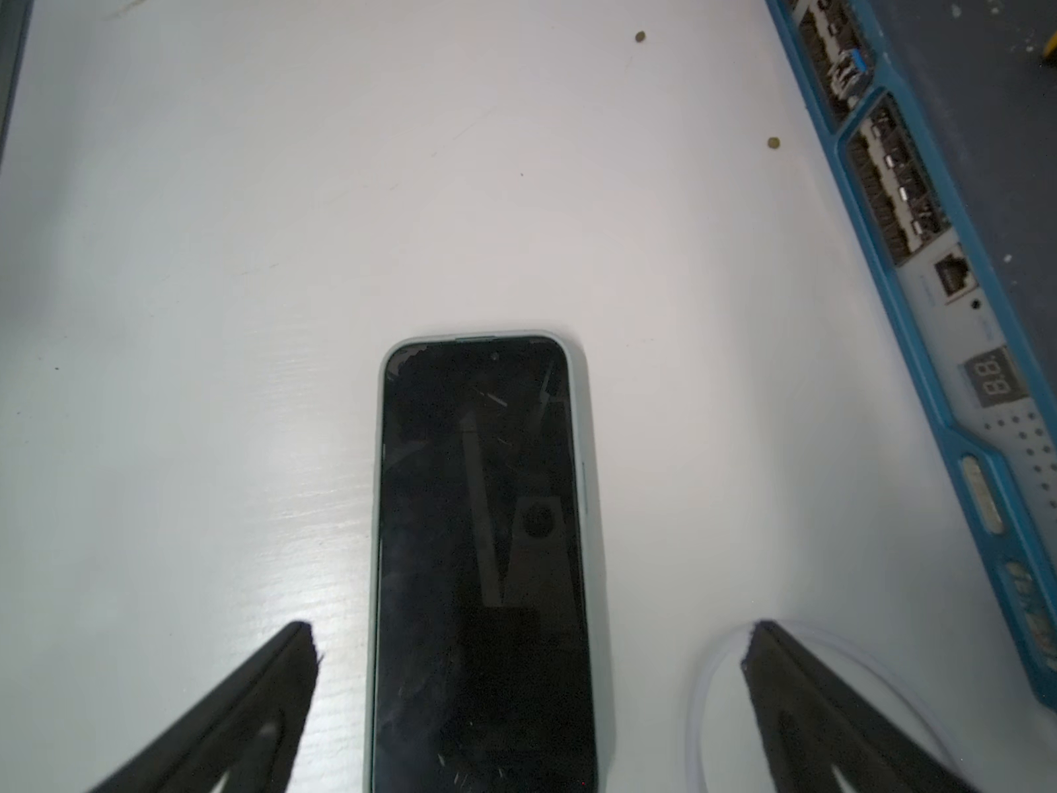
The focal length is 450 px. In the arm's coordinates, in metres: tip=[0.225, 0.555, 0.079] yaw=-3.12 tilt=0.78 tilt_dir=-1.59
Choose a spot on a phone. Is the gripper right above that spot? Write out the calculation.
Phone: pixel (482, 515)
Going straight down, the gripper lands at: (525, 610)
Offset right in the image ≈ -0.015 m
Offset up in the image ≈ 0.028 m
Image right, in the arm's axes = (cos(yaw), sin(yaw)) = (cos(-3.12), sin(-3.12)) = (-1.000, -0.022)
Image up, in the arm's axes = (-sin(yaw), cos(yaw)) = (0.022, -1.000)
Move = offset right × image right + offset up × image up = -0.015 × (-1.000, -0.022) + 0.028 × (0.022, -1.000) = (0.016, -0.028) m
New position = tip + move = (0.225, 0.555) + (0.016, -0.028) = (0.241, 0.527) m
Length of the move = √(0.016² + (-0.028)²) = 0.032 m
Lined up (within 0.02 m)? 0.032 ≥ 0.02, so no
